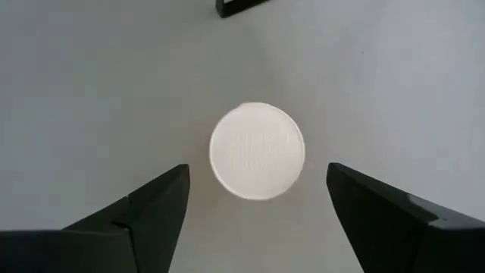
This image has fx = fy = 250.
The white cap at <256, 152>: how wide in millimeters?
40 mm
